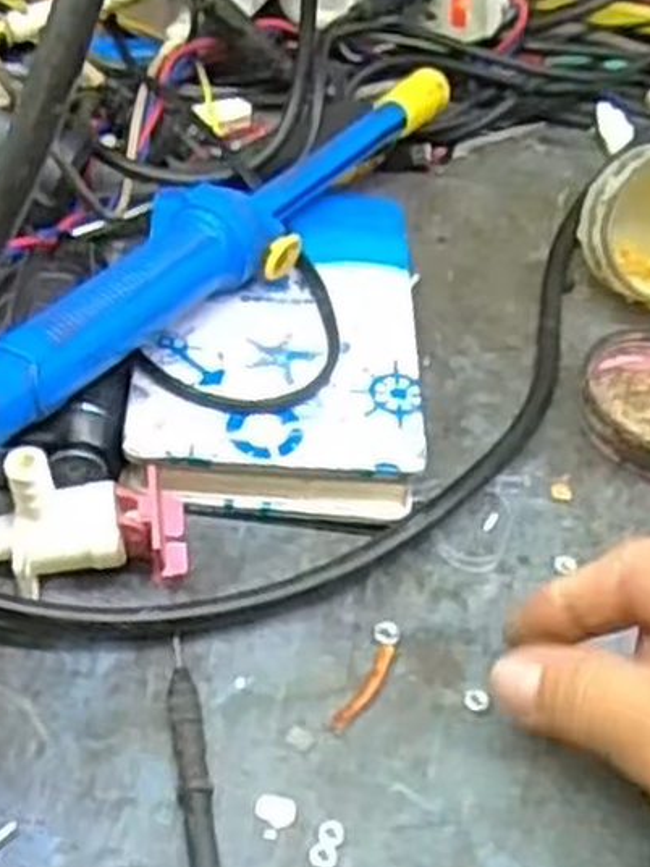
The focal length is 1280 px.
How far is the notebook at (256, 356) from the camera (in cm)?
45.9
